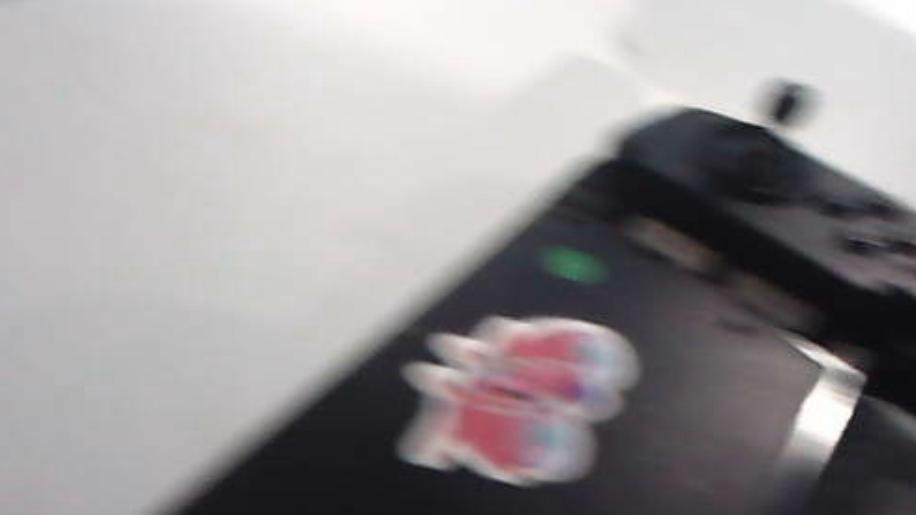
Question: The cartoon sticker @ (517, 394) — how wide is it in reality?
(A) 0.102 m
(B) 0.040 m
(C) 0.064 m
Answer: B

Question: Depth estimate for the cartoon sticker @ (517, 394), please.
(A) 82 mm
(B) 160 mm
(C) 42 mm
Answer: B

